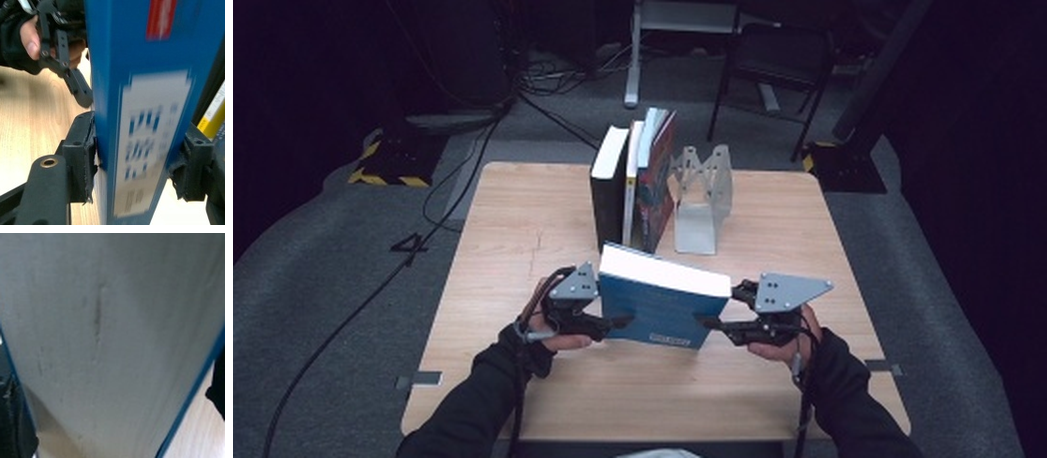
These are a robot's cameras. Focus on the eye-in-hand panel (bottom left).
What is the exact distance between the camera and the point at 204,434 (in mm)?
190

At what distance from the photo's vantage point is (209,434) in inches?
7.47

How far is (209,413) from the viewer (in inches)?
7.86

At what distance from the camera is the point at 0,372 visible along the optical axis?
8.3 cm

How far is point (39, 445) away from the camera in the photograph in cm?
10.4
